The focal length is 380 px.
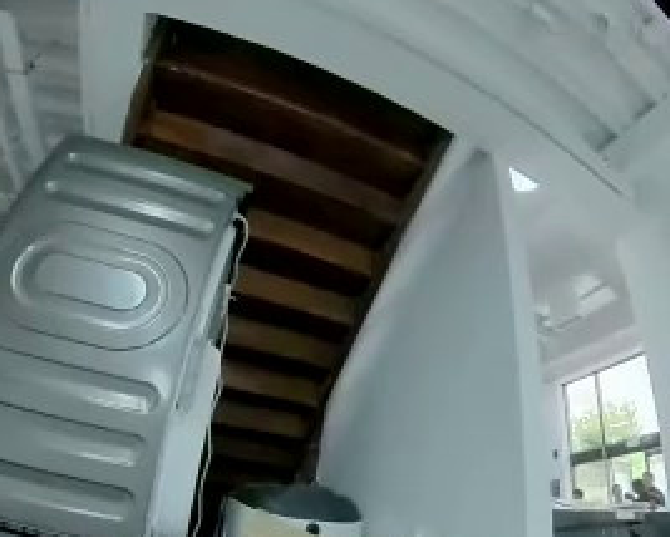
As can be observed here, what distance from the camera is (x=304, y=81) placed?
166.9cm

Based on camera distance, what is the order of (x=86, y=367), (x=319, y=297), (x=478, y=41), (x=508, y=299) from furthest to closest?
1. (x=319, y=297)
2. (x=478, y=41)
3. (x=508, y=299)
4. (x=86, y=367)

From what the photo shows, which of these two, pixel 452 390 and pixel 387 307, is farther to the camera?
pixel 387 307

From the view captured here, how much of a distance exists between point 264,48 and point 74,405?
1545 millimetres

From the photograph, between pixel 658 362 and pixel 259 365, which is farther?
pixel 259 365

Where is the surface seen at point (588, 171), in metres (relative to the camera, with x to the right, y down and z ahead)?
(1.075, -0.486, 1.496)

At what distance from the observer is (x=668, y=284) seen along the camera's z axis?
1.354 meters

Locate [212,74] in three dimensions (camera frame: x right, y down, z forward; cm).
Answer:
(-48.7, -78.2, 151.8)

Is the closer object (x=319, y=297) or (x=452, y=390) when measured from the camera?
(x=452, y=390)

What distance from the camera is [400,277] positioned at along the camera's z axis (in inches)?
80.98

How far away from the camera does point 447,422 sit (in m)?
1.159

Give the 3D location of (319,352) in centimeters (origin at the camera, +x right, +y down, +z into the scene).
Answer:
(-8.8, 45.3, 205.3)

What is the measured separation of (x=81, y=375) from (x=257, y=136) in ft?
4.328

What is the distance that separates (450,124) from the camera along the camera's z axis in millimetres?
1503

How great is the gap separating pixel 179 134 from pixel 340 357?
1306 mm

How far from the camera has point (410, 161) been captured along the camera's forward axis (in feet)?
5.585

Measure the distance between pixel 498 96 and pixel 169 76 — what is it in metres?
1.251

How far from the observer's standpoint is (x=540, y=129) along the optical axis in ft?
4.669

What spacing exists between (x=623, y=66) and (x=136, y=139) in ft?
6.613

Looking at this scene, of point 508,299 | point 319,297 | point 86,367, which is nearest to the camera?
point 86,367

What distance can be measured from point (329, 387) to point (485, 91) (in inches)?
63.70

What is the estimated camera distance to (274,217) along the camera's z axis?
1834 mm

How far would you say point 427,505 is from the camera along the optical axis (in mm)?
1063
